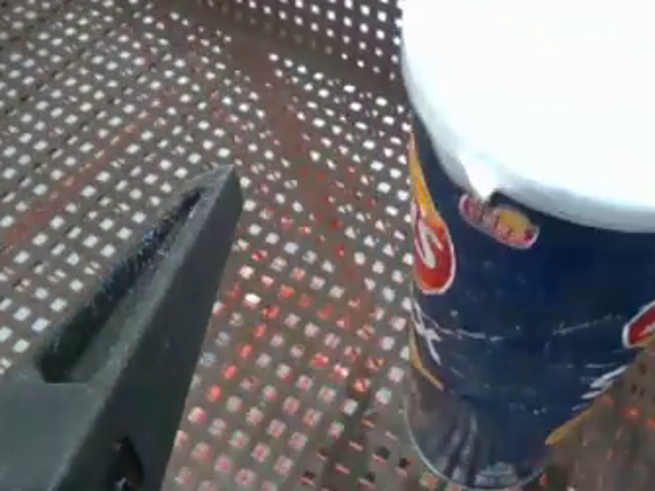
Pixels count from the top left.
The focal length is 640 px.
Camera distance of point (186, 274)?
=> roughly 10.7 centimeters
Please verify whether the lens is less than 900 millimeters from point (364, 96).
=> yes
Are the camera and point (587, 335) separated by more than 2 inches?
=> yes
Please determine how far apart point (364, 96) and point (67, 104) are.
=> roughly 16.9 centimeters
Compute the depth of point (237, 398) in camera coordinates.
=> roughly 30.2 centimeters
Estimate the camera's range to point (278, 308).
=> roughly 32.4 centimeters
